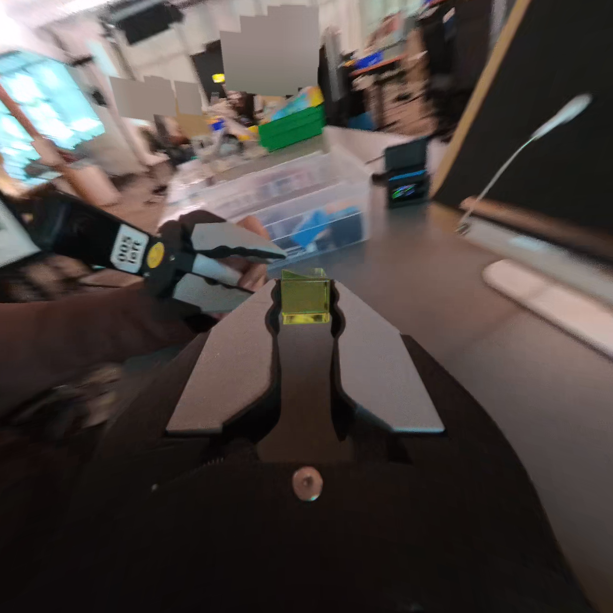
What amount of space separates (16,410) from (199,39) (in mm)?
7173

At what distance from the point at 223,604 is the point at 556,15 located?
341 mm

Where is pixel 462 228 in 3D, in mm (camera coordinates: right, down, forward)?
(135, -67, 222)

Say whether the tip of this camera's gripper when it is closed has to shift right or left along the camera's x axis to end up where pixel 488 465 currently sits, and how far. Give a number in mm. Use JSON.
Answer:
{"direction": "right", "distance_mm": 40}

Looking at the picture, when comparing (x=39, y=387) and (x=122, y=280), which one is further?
(x=122, y=280)

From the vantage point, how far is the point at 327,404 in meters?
0.237

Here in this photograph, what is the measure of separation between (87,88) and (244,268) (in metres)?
6.969

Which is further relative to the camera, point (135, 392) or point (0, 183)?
point (0, 183)

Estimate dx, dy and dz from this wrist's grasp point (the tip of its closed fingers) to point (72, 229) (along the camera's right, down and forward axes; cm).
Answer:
(-17.4, -4.4, 3.9)

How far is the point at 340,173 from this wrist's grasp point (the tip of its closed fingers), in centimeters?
43.2

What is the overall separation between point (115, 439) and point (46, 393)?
1762 millimetres

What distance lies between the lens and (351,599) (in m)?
0.037

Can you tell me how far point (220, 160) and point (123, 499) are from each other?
1.501 metres

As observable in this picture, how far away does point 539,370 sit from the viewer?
21.2cm

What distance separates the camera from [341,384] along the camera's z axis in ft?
0.245

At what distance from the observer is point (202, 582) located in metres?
0.038

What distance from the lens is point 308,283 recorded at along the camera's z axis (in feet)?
0.423

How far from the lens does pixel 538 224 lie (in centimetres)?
18.6

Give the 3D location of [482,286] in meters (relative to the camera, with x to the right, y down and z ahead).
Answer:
(0.199, -0.023, 0.291)

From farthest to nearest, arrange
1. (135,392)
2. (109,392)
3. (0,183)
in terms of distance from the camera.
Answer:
(0,183)
(109,392)
(135,392)

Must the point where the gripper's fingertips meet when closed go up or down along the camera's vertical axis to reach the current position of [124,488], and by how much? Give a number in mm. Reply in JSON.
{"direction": "down", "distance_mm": 51}

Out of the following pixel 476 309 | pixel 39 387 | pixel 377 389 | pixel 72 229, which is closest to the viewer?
pixel 377 389

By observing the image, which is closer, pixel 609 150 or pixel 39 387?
pixel 609 150

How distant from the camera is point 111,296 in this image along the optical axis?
1.159 ft

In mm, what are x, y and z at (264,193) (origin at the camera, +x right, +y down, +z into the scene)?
(-86, -233, 531)

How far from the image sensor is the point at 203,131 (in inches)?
60.56

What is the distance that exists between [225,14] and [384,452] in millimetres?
7531
